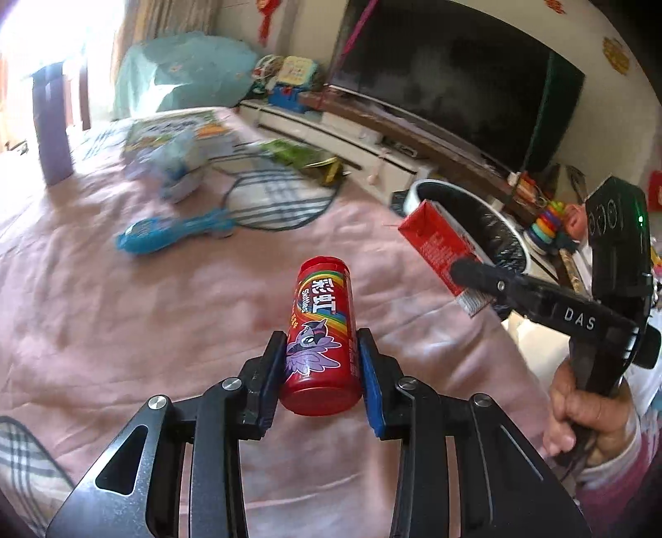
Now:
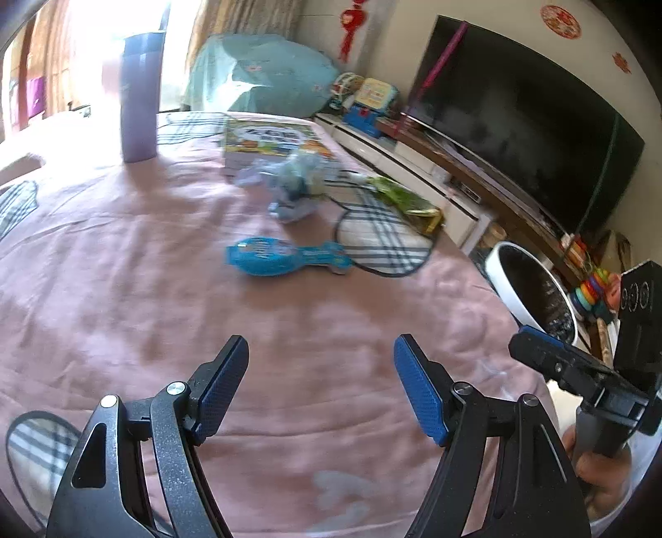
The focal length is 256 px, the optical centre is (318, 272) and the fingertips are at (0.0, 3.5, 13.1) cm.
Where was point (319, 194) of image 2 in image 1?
[197, 167]
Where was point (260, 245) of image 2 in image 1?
[144, 226]
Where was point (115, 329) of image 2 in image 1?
[38, 330]
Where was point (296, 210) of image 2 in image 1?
[178, 188]
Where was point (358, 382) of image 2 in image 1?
[237, 338]
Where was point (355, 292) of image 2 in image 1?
[238, 251]
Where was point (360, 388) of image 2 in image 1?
[241, 345]
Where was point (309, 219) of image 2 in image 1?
[197, 195]
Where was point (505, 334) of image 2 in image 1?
[430, 270]
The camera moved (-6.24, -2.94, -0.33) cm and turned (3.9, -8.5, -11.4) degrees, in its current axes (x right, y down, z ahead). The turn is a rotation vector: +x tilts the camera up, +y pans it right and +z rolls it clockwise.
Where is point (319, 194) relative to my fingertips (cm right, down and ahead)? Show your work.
In image 1: (197, 167)
Lens distortion: too large to triangulate
Depth by eye ≈ 23.7 cm
Right of the camera ≈ 0.1 cm
Down from the camera ≈ -7.5 cm
From the fingertips = (right, down, depth) − fingertips = (0.1, -7.5, 23.7) − (0.0, 3.5, 13.1) = (0.1, -11.0, 10.6) cm
Between the fingers? no
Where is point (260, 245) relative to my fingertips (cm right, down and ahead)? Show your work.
In image 1: (144, 226)
Lens distortion: too large to triangulate
Depth by eye ≈ 19.9 cm
Right of the camera = (x − centre x) × depth / focal length = (260 − 318) × 19.9 / 256 = -4.5 cm
Down from the camera = (y − centre y) × depth / focal length = (245 − 272) × 19.9 / 256 = -2.1 cm
From the fingertips = (right, down, depth) − fingertips = (-4.5, -2.1, 19.9) − (0.0, 3.5, 13.1) = (-4.5, -5.6, 6.8) cm
Between the fingers? no
